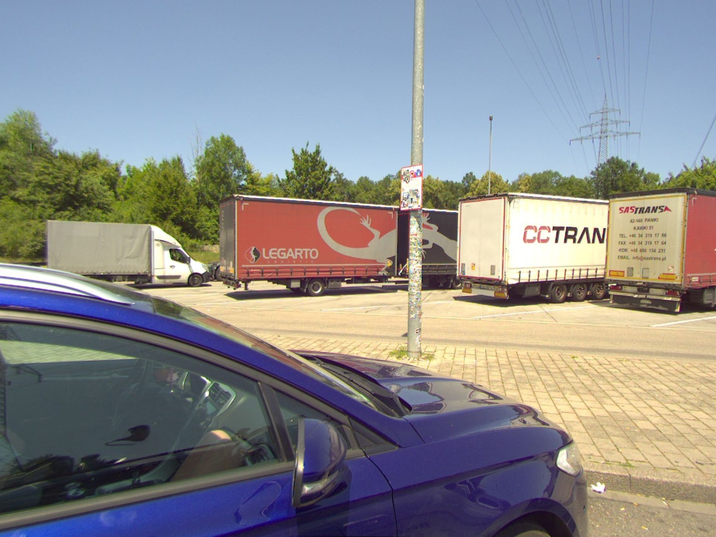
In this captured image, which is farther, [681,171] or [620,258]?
[681,171]

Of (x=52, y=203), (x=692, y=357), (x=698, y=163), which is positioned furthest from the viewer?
(x=698, y=163)

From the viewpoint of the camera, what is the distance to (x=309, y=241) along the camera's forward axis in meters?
18.9

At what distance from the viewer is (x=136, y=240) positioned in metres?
21.9

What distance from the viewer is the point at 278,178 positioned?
45.5 meters

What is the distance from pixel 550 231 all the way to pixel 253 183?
3067 centimetres

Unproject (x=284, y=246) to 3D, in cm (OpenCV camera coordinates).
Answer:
(-305, -89, 1830)

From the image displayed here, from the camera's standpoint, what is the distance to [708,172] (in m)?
38.2

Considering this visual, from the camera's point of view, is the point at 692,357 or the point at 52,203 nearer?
the point at 692,357

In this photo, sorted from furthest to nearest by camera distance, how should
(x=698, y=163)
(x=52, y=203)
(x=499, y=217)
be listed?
(x=698, y=163) > (x=52, y=203) > (x=499, y=217)

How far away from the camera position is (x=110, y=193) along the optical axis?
41.3 metres

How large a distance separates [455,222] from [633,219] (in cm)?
619

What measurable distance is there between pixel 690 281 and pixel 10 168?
54647 millimetres

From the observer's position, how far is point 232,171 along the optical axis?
41186mm

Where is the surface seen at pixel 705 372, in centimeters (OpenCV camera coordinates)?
(452, 131, 574)

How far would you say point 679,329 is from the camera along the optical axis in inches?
432

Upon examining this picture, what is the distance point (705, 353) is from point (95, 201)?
138 ft

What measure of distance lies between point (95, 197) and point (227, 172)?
438 inches

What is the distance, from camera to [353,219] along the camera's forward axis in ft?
65.5

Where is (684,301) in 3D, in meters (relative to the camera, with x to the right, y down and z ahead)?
(12.82, 1.25, 17.37)

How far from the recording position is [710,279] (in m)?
15.5

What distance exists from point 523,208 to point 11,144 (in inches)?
1742

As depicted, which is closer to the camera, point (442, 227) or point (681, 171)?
point (442, 227)
